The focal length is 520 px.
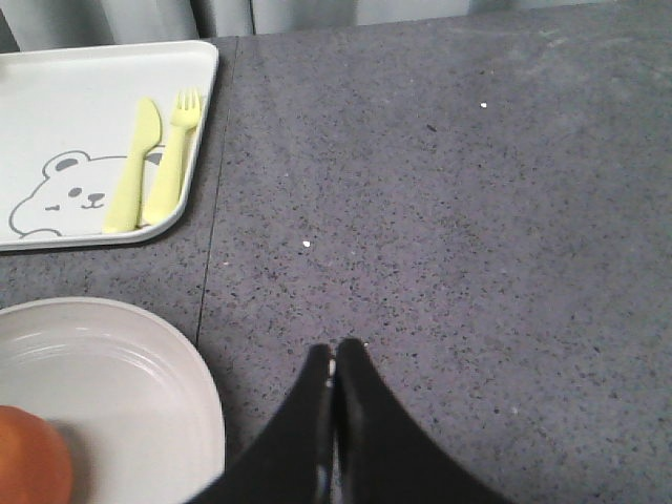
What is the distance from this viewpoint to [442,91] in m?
0.456

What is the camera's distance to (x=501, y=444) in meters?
0.247

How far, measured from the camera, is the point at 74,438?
26.2cm

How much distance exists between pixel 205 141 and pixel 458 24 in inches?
11.79

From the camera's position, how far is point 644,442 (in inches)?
9.59

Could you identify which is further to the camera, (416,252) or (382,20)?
(382,20)

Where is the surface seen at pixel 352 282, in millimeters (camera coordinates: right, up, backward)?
(12, -26, -317)

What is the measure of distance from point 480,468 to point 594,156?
0.254 metres

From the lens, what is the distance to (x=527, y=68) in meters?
0.474

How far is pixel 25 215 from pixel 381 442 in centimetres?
37.5

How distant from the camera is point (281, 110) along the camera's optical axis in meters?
0.451

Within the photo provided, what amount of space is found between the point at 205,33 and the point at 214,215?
29.1 centimetres

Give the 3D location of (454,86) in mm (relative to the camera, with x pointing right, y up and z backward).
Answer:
(108, 136, -462)

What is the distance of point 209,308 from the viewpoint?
31.1cm

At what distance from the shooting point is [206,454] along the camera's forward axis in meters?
0.236

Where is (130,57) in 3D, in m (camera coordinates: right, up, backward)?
(-0.202, 0.182, -0.520)

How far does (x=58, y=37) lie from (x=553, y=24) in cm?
51.6

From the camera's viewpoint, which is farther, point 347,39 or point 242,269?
point 347,39

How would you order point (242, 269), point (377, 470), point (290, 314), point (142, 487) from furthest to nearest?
point (242, 269) → point (290, 314) → point (142, 487) → point (377, 470)

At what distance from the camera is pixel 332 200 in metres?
0.369

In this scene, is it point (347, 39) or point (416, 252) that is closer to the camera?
point (416, 252)

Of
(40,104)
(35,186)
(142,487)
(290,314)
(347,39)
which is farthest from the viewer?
(347,39)

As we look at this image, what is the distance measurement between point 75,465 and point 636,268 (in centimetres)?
32.6
